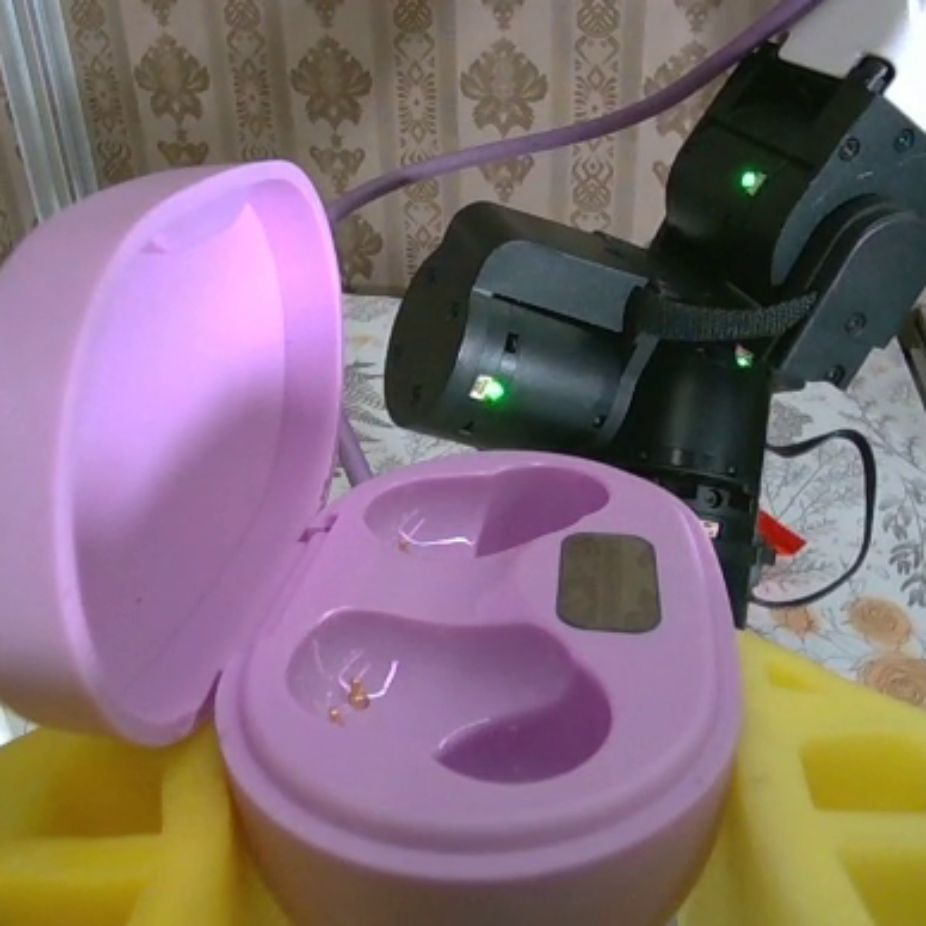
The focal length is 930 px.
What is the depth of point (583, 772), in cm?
6.6
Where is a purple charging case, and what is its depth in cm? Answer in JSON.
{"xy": [476, 700], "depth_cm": 7.8}
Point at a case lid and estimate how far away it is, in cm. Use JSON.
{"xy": [144, 459], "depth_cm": 8.6}
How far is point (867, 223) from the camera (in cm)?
24.7
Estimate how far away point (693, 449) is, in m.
0.28
